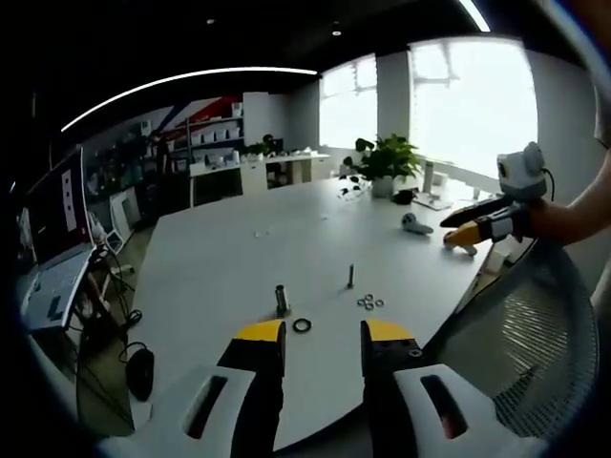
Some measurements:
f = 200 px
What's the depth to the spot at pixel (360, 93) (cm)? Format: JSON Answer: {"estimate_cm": 294.5}
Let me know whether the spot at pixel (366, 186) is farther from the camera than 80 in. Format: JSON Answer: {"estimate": false}
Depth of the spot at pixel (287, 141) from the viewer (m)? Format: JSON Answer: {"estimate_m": 5.343}
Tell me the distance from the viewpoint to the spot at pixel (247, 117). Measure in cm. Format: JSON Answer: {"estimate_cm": 455.3}
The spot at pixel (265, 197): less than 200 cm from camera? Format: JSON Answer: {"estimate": true}
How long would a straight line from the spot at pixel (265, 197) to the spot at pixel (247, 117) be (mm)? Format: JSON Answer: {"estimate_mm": 4823}
